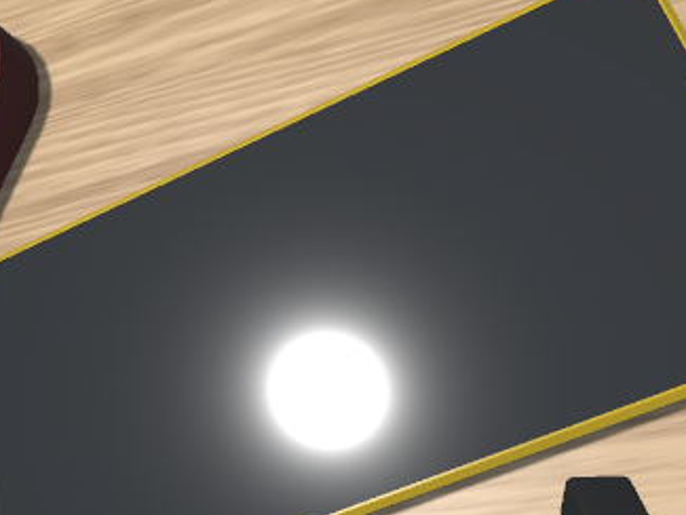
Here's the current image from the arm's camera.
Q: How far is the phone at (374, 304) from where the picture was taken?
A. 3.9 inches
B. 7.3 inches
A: B
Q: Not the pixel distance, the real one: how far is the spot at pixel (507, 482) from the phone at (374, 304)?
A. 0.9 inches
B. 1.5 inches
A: B
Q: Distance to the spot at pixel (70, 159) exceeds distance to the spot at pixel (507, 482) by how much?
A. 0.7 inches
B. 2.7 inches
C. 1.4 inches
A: C
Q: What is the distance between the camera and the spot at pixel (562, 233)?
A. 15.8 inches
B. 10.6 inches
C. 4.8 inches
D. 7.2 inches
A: D
